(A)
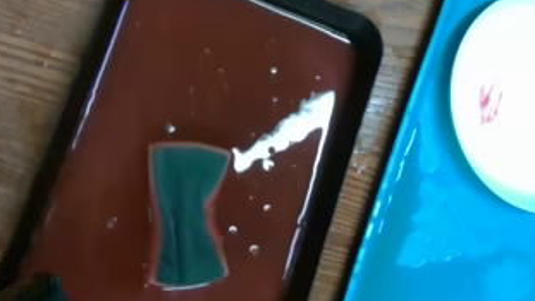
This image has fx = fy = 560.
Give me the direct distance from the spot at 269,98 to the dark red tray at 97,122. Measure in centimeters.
11.8 cm
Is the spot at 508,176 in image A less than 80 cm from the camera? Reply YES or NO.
YES
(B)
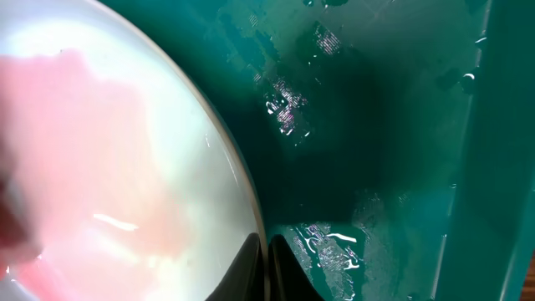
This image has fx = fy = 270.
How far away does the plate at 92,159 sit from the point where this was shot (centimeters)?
11.9 cm
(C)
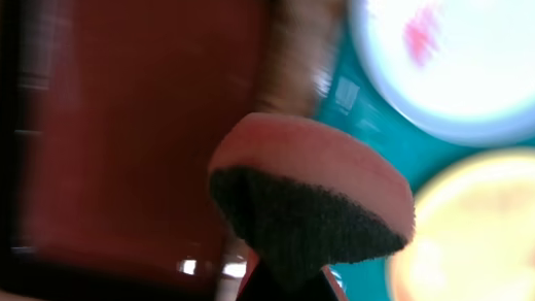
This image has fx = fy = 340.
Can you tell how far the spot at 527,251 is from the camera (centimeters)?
26.4 cm
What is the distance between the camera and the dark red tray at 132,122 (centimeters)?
26.3 cm
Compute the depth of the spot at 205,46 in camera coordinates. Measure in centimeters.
24.7 cm
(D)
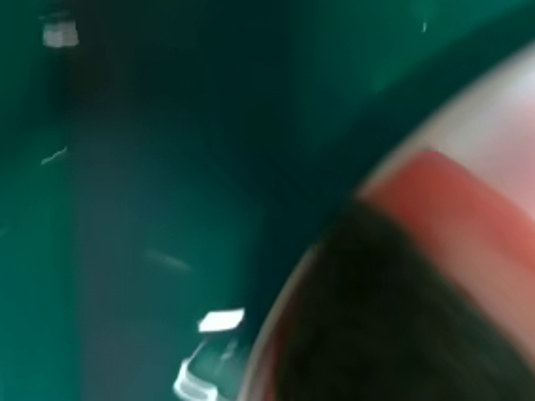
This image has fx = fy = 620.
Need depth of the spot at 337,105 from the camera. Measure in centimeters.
10.6 cm
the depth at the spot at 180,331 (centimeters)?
12.0 cm
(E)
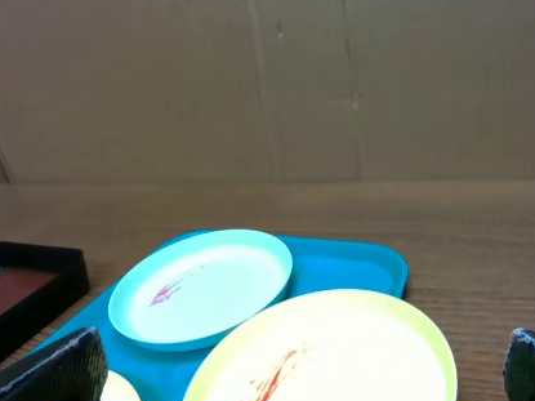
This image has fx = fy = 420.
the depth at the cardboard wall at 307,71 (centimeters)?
62.3 cm
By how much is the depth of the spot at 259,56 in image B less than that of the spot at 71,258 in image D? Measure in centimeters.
2.3 cm
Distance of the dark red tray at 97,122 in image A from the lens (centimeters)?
38.9 cm
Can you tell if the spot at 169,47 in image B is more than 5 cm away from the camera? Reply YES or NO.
YES
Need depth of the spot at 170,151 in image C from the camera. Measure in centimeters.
26.6 cm
